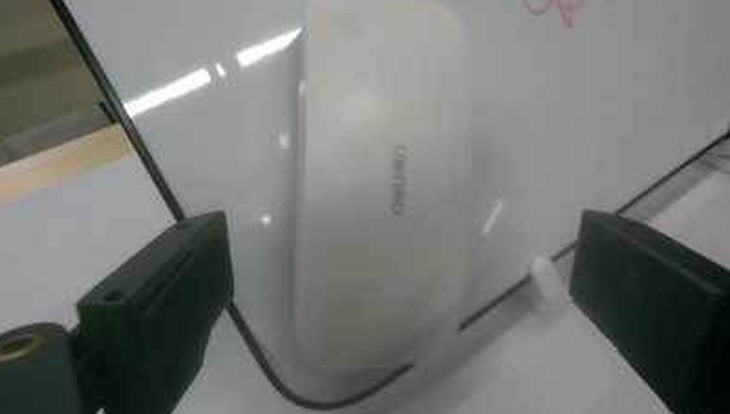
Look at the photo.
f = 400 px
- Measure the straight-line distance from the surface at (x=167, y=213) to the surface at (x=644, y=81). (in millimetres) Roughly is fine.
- About 309mm
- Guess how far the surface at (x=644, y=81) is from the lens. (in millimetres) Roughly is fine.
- About 213mm
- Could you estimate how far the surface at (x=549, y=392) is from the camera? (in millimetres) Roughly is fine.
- About 181mm
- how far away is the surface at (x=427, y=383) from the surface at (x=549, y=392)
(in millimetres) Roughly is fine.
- About 55mm
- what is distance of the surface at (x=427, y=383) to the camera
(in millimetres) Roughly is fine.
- About 189mm
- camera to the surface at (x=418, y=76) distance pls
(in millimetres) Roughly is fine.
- About 140mm
